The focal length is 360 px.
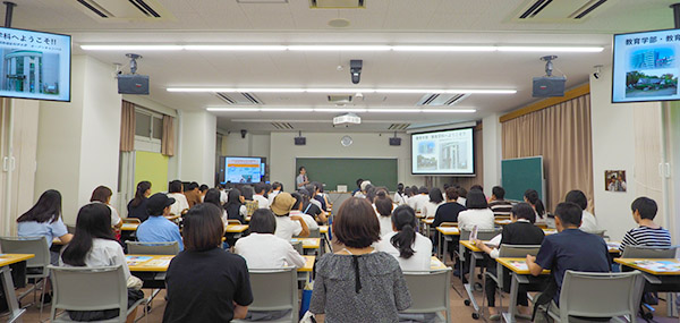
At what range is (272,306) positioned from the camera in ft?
7.78

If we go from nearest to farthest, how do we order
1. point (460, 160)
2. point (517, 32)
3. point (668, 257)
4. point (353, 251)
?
point (353, 251), point (668, 257), point (517, 32), point (460, 160)

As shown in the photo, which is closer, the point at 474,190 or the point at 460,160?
the point at 474,190

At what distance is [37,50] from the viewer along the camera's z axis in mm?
3484

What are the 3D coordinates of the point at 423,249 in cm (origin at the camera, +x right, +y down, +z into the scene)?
(59, 63, 255)

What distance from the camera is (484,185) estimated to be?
31.5ft

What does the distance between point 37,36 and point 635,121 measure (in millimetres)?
6943

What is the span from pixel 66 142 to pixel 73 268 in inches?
138

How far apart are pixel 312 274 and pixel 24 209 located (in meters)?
3.84

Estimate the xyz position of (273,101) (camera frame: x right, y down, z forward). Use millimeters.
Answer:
(-1447, -1311, 7809)

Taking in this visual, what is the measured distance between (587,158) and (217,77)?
6443 mm

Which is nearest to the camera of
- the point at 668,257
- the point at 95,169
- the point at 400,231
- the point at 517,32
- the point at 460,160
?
the point at 400,231

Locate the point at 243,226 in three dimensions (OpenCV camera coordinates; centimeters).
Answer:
(-129, 86, 476)

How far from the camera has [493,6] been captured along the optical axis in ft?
11.7

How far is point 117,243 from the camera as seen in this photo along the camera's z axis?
245 centimetres

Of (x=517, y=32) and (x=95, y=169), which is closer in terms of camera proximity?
(x=517, y=32)

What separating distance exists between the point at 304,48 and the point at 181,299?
3563 mm

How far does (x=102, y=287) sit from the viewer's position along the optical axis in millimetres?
2320

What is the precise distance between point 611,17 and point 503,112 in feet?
17.6

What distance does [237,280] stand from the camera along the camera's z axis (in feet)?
6.04

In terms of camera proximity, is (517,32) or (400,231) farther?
(517,32)

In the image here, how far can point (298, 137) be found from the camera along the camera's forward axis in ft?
41.4

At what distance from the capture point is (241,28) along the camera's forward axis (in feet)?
13.5
